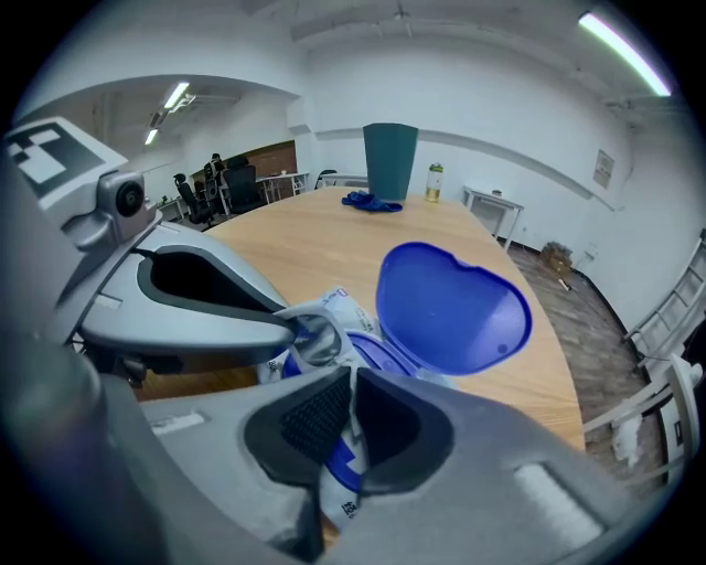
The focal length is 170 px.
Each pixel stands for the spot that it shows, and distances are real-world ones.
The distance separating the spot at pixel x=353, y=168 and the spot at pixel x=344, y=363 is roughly 3.14 meters.
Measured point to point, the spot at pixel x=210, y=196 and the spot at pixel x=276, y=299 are 4.93 meters apart.
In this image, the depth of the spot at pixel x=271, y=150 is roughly 2.67 meters.
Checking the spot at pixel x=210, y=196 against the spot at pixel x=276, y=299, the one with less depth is the spot at pixel x=276, y=299.
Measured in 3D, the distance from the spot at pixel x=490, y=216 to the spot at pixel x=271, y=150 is 4.27 meters.
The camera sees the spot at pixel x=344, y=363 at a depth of 0.11 meters.
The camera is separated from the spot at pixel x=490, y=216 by 2.10 meters.
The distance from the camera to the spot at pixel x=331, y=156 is 2.48 meters.
